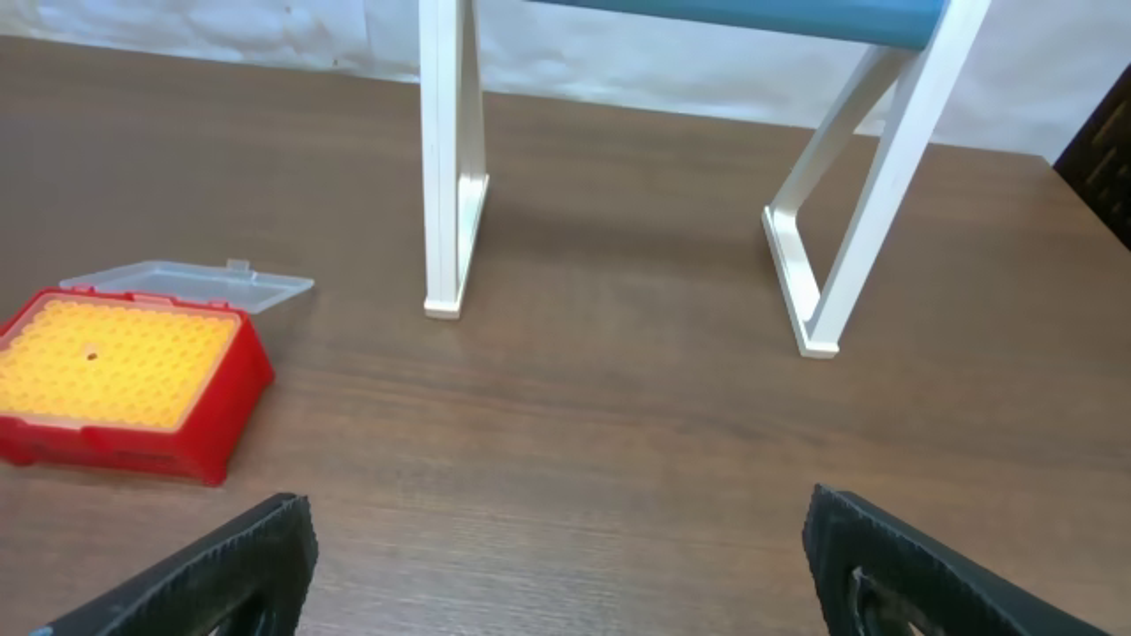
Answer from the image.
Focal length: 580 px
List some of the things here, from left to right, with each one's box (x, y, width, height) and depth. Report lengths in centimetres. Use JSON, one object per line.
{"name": "white stand with blue cylinder", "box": [421, 0, 569, 359], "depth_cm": 32.1}
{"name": "black mesh object", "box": [1055, 67, 76, 182], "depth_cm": 71.3}

